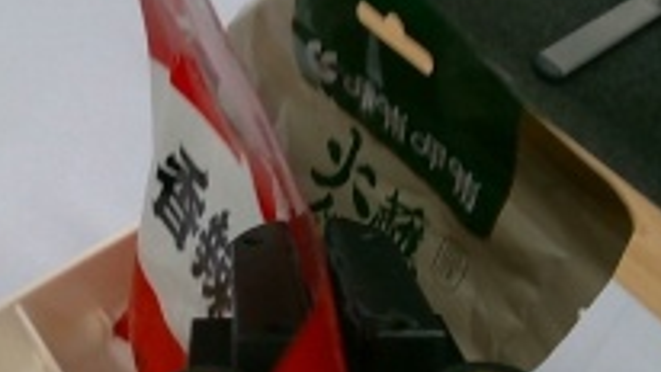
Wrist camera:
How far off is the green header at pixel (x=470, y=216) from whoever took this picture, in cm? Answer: About 15.4 cm from the camera.
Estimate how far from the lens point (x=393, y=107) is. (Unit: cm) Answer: About 15.6 cm.
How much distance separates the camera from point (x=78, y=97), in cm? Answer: Estimated at 33.6 cm.
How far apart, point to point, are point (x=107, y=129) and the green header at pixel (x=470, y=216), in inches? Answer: Somewhere around 8.8 in.
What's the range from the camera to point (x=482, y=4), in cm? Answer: 153.7 cm.
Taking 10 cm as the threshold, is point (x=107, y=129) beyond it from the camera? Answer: yep
